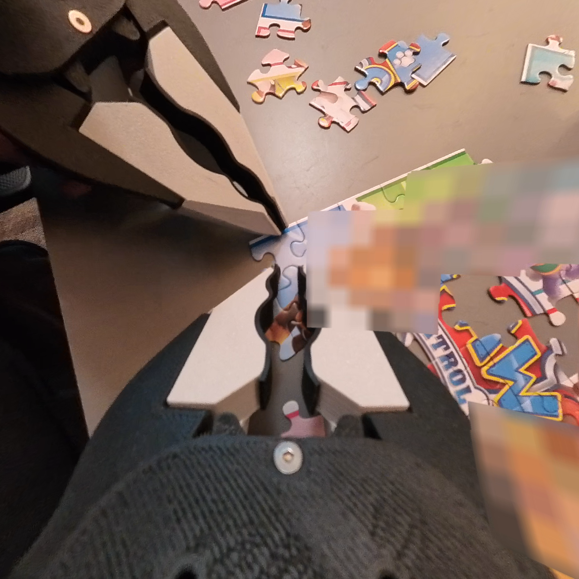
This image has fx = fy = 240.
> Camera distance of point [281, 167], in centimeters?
I'd say 17.5 centimeters.
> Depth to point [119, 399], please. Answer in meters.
About 0.065 meters.
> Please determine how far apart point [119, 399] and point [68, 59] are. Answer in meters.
Around 0.113 meters, point to point.
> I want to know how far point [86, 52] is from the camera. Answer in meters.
About 0.088 meters from the camera.
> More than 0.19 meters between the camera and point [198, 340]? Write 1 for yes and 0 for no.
0
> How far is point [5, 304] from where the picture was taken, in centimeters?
About 22.9 centimeters.
